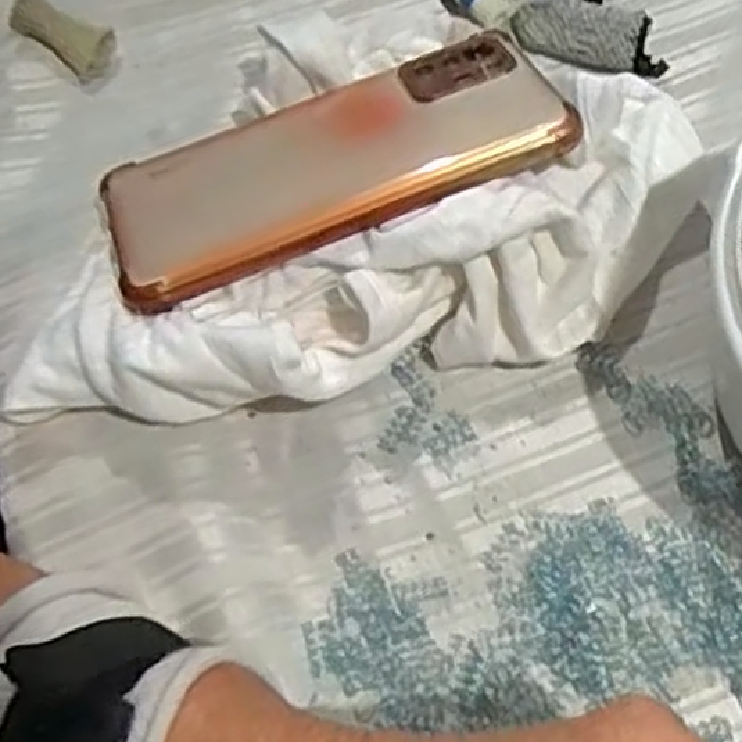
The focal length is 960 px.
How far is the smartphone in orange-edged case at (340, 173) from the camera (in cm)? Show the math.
Edge pixels: (114, 257), (558, 91)
Physical size ≈ 16.8 cm
Size in pixels = √((558 − 114)² + (257 − 91)²) = 474 px
Distance from the camera = focal length × physical size ÷ size in pixels = 960 × 16.8 ÷ 474 = 34.0 cm
